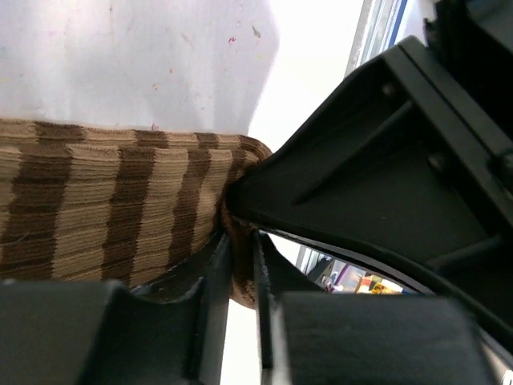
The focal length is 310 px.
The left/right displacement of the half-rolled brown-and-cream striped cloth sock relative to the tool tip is 3.7 cm left.
